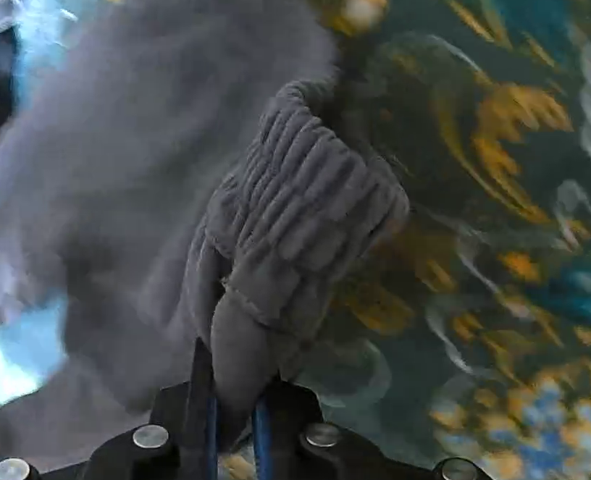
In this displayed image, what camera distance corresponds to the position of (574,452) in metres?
0.177

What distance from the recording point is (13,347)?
0.554 meters

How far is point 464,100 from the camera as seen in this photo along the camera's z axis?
185 mm

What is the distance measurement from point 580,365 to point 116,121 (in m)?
0.280

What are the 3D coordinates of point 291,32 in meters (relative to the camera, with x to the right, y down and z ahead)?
(0.001, -0.101, 0.201)

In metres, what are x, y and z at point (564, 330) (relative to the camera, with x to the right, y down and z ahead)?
(0.126, 0.041, 0.176)

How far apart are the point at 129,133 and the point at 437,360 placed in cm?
21.0

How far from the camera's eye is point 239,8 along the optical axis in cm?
20.2

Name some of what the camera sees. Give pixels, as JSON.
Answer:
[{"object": "gathered waistband", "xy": [302, 193]}]

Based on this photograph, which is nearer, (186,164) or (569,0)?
(569,0)

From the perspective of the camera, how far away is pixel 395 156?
208 mm

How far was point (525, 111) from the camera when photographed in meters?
0.171

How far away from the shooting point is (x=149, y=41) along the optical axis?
0.746 ft

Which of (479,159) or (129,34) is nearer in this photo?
(479,159)

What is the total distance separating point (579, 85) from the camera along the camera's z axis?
15.5 cm

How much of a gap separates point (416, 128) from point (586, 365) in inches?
5.46

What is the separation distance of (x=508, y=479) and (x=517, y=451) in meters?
0.020

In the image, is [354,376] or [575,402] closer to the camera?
[575,402]
